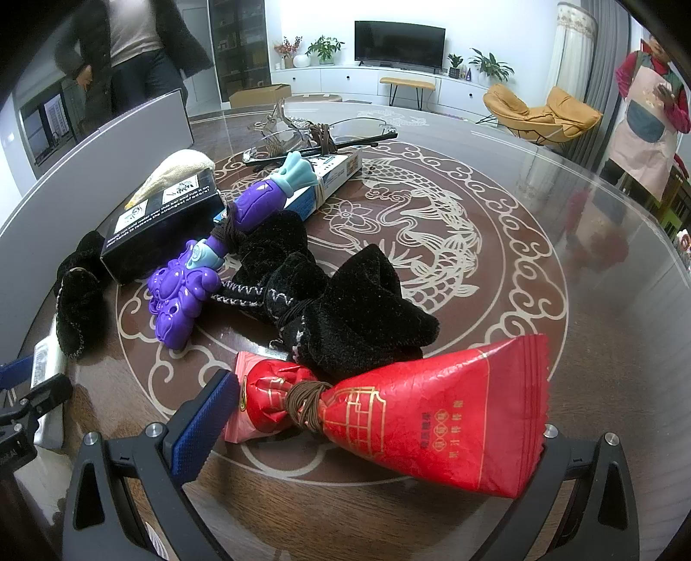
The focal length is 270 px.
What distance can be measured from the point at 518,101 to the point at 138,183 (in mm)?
2217

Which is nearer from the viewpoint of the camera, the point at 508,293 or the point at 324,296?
the point at 324,296

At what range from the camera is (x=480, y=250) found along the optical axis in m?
0.17

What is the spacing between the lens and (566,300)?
14.0 centimetres

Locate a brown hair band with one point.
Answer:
(305, 405)

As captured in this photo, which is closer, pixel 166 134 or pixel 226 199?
pixel 226 199

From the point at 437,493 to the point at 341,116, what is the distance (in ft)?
1.47

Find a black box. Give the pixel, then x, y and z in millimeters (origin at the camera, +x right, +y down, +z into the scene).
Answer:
[164, 225], at (-128, -49, 146)

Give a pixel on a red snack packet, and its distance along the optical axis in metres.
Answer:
(431,414), 0.060 metres

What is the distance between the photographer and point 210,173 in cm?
16.8

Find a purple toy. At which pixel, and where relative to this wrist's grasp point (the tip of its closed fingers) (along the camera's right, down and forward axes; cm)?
(186, 293), offset (-8.3, -3.8, -1.4)

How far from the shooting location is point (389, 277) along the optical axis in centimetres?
10.0

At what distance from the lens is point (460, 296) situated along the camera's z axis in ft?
0.47

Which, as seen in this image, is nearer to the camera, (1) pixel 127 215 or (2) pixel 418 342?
(2) pixel 418 342

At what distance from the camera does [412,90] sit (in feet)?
6.03

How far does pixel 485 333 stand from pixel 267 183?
0.464ft

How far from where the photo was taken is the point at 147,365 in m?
0.12

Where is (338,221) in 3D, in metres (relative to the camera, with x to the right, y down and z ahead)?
(-0.008, -0.052, 0.180)

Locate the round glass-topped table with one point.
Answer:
(561,260)

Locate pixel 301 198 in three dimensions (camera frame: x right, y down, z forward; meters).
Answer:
(-0.031, -0.064, 0.163)

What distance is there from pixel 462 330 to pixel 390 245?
7.0cm

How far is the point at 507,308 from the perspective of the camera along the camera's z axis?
13.7 centimetres
